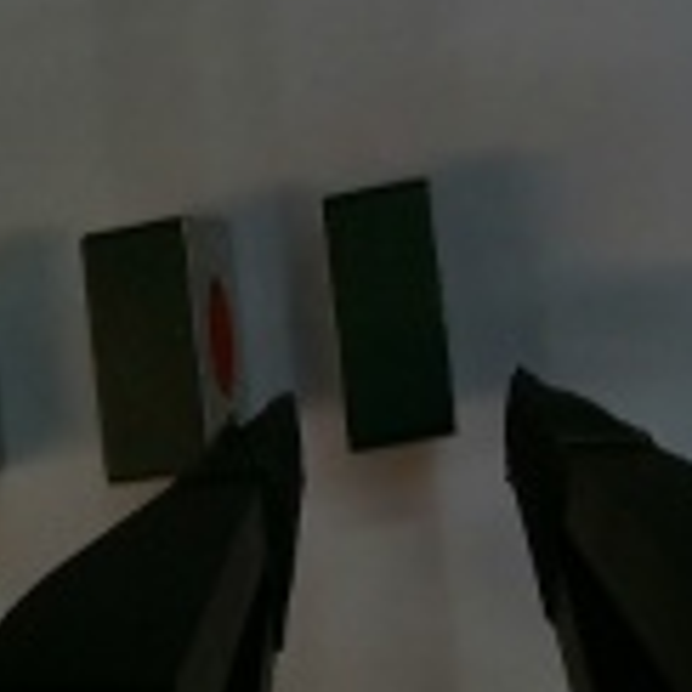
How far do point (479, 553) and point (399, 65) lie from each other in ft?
0.272

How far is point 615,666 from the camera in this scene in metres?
0.115

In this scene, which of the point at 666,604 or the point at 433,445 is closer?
the point at 666,604

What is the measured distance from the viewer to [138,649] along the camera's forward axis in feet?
0.265

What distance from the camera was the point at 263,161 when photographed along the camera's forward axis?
19.8 cm

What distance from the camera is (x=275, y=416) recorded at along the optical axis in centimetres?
13.2

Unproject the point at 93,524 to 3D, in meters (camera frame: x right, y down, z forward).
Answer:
(-0.058, 0.031, 0.207)

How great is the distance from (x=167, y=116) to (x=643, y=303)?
11.0cm

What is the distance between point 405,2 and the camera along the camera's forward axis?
0.193 m

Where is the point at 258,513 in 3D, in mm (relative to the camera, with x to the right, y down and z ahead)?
(-11, 16, 115)

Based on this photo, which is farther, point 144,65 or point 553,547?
point 144,65

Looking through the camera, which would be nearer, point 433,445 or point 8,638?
point 8,638

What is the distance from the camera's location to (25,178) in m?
0.203

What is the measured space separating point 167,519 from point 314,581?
4.09 inches

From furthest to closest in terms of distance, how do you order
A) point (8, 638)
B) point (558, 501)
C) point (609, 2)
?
point (609, 2)
point (558, 501)
point (8, 638)

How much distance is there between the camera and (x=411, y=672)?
0.202 m

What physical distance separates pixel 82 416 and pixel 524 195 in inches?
4.22

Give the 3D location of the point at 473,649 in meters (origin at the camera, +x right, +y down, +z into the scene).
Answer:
(0.029, 0.051, 0.200)

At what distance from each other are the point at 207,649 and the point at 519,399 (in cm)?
6.5

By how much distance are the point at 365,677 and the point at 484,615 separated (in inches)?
1.15

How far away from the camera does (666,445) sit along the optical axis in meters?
0.194

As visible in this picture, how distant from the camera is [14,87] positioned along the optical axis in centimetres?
20.2

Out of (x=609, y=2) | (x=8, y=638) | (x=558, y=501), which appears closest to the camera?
(x=8, y=638)
